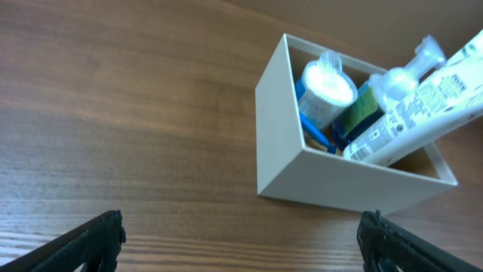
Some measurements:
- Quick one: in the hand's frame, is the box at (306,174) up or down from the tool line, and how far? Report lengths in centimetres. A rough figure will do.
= down 7
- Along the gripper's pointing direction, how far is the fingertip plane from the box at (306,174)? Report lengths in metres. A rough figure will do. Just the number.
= 0.13
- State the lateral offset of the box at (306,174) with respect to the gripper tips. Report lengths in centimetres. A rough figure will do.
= right 6
